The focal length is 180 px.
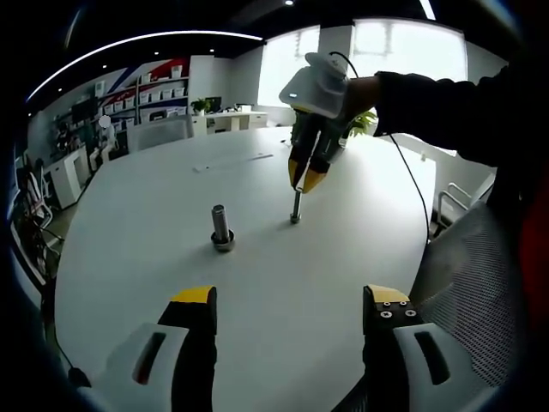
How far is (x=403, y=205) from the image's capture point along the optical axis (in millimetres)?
442

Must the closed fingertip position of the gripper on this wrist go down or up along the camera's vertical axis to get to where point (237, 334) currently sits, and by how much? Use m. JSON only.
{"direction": "down", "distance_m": 0.074}

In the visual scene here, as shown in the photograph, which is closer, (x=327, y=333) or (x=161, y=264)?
(x=327, y=333)

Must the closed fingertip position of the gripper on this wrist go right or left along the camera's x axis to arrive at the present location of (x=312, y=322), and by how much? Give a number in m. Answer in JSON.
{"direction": "right", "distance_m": 0.028}

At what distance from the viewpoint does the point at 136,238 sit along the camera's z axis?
9.69 inches

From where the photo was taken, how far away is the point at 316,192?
444 millimetres

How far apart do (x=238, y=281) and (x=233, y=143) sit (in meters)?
0.751

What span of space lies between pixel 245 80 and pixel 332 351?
533.5 cm

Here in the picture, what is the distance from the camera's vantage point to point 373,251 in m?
0.283

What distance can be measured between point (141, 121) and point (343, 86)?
4.939 m

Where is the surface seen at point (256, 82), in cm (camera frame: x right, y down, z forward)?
(-70.3, -317.9, 369.6)

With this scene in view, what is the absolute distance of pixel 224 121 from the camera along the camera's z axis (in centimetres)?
310.4

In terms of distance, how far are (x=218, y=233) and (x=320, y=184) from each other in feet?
1.096

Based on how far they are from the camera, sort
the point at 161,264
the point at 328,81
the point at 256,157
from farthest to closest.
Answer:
the point at 256,157 > the point at 161,264 > the point at 328,81

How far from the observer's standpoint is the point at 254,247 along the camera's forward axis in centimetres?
27.2

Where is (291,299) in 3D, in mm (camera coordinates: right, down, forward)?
(8, 108, 203)

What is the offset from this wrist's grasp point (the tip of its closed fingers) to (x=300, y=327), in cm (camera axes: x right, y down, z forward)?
(1.4, 7.2, 5.6)

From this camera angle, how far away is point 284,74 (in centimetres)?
313.2

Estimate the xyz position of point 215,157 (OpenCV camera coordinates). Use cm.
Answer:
(-26.1, -19.8, 62.9)

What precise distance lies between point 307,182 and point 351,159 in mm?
608

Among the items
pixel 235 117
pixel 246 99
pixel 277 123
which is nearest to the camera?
pixel 235 117

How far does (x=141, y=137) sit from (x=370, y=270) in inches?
45.75

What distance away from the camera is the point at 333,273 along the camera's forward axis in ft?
0.791

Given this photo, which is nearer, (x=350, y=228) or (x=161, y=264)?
(x=161, y=264)

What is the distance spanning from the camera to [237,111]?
322.8cm

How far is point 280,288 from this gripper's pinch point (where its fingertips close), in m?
0.108

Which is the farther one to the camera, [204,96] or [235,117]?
[204,96]
